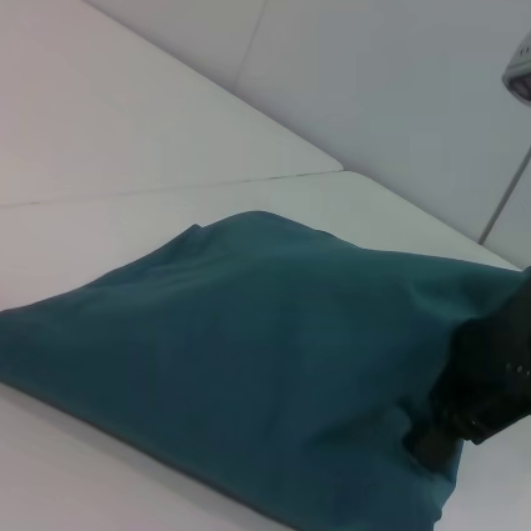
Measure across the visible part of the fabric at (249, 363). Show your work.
Real size ≈ 22.0 cm
Edge pixels: (17, 308), (427, 406)
Apparent size = sqrt((427 - 17)^2 + (406 - 308)^2) = 422 px
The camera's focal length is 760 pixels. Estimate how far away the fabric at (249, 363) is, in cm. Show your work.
Distance = focal length * real size / apparent size = 760 * 22.0 / 422 = 39.6 cm
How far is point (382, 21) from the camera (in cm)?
88.8
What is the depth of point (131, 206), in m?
0.565
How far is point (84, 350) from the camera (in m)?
0.384
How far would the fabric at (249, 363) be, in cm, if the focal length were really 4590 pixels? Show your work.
Distance = focal length * real size / apparent size = 4590 * 22.0 / 422 = 239.3 cm
